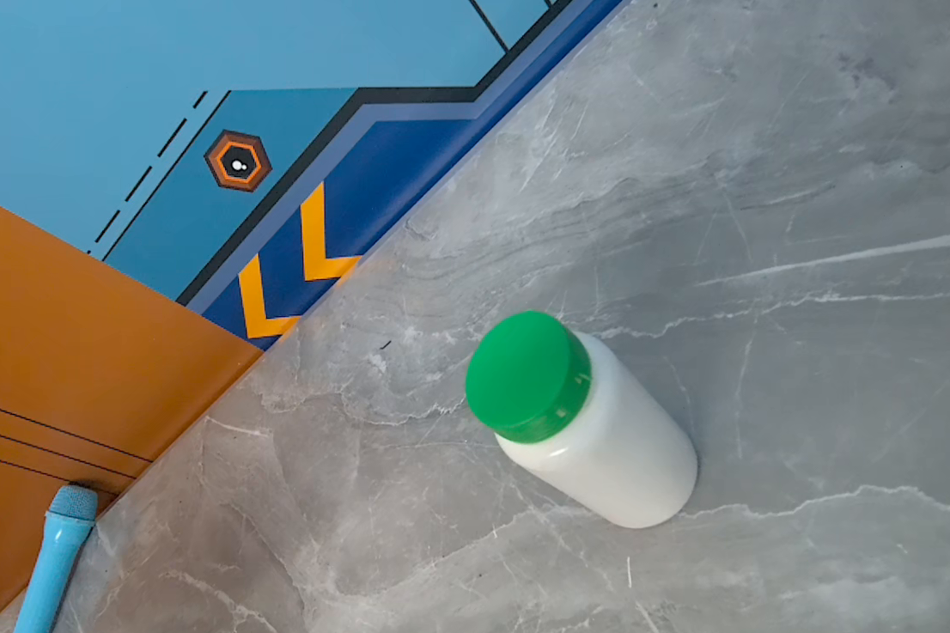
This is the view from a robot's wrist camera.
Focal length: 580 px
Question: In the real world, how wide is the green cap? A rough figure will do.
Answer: 4 cm

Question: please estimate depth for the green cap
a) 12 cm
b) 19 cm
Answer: b

